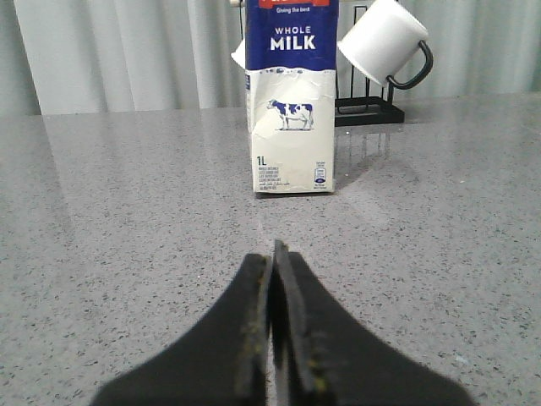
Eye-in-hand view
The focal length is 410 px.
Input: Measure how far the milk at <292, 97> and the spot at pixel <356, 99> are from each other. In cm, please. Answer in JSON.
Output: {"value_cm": 38.3}
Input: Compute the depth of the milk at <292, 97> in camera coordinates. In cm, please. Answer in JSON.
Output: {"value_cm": 34.5}
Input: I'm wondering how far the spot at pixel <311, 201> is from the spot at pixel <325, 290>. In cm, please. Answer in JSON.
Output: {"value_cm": 27.7}
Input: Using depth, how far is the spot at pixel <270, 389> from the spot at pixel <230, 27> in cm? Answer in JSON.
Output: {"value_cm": 66.0}
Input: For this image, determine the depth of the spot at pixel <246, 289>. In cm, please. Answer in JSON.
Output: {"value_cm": 9.4}
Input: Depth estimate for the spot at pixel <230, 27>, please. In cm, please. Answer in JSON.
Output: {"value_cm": 73.2}
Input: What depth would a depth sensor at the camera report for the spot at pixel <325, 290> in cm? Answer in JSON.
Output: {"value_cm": 9.5}
